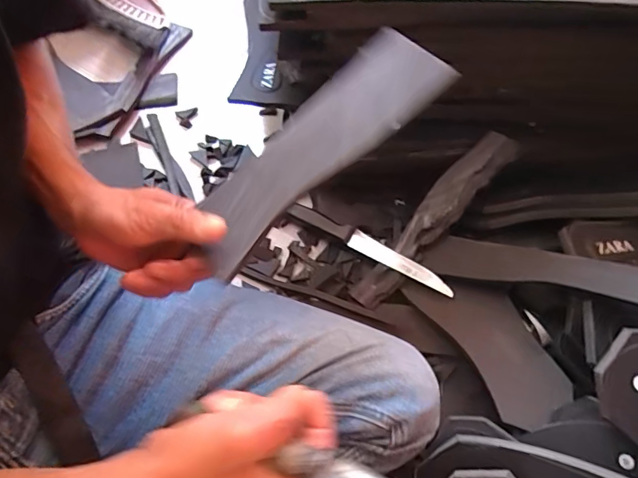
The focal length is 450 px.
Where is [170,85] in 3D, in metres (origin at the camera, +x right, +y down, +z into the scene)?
(-0.240, -0.249, 0.734)

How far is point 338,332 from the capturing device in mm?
423

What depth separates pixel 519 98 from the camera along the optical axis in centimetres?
52.7

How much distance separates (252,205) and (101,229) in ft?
0.35

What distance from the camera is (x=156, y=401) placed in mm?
390

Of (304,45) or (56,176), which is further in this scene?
(304,45)

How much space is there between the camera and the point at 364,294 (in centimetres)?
53.8

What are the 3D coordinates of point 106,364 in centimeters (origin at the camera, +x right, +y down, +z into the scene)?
(-18.5, 10.9, 39.4)

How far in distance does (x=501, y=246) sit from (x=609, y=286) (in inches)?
4.54

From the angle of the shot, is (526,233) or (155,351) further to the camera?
(526,233)

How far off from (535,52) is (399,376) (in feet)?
1.16

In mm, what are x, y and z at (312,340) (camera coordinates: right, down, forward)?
(-6, 92, 414)

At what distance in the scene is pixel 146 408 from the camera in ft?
1.27

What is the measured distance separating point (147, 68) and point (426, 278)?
558mm

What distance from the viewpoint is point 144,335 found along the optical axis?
16.06 inches

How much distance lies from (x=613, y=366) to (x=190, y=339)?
14.08 inches

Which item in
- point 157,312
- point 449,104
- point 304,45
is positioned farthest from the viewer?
point 449,104

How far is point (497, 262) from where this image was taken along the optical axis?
0.50 meters

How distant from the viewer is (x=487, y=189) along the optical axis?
1.879 ft

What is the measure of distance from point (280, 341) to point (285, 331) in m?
0.01

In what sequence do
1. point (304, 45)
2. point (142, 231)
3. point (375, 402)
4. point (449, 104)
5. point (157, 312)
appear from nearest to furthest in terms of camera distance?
point (142, 231), point (375, 402), point (157, 312), point (304, 45), point (449, 104)

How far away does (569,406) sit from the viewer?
0.41m

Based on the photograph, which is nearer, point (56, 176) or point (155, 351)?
point (56, 176)
